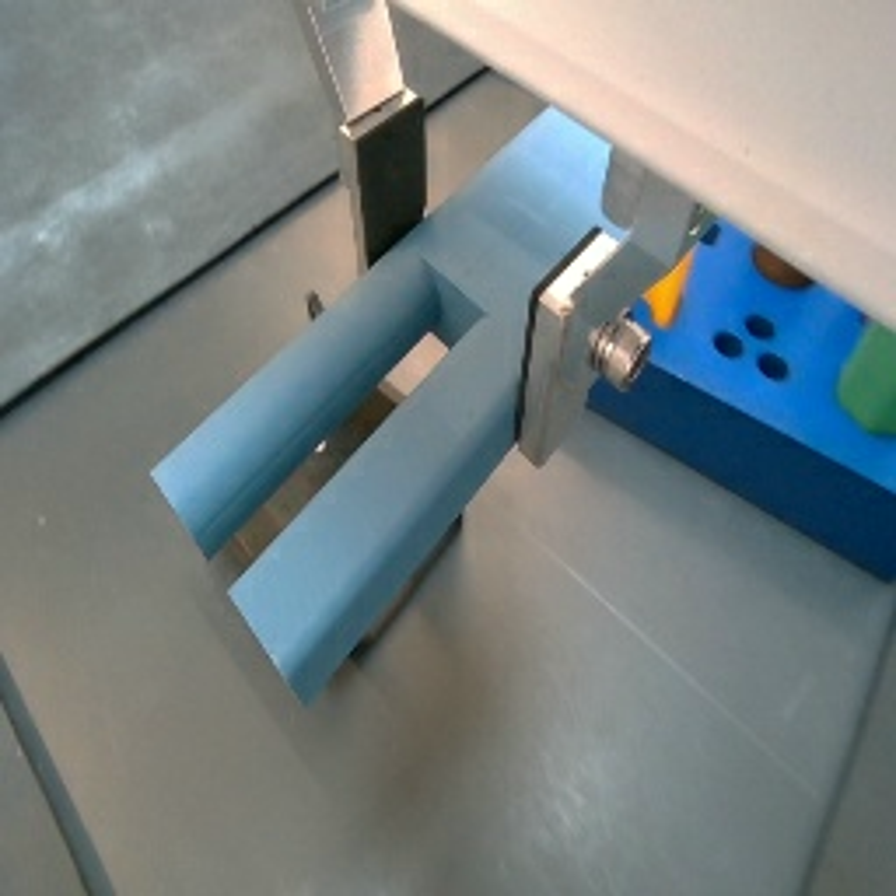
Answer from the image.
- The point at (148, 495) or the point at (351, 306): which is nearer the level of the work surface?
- The point at (148, 495)
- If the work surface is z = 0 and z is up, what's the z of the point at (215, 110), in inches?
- ~2.5 inches
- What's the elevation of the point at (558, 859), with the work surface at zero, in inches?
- ~0.0 inches
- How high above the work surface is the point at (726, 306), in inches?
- ~1.9 inches
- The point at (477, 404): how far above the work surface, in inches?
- ~7.6 inches
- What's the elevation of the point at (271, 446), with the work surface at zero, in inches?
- ~7.4 inches
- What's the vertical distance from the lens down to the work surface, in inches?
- ~11.3 inches
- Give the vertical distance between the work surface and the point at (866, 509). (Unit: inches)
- ~1.3 inches
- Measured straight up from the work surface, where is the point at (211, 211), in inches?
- ~1.0 inches
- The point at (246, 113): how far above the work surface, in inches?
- ~2.2 inches
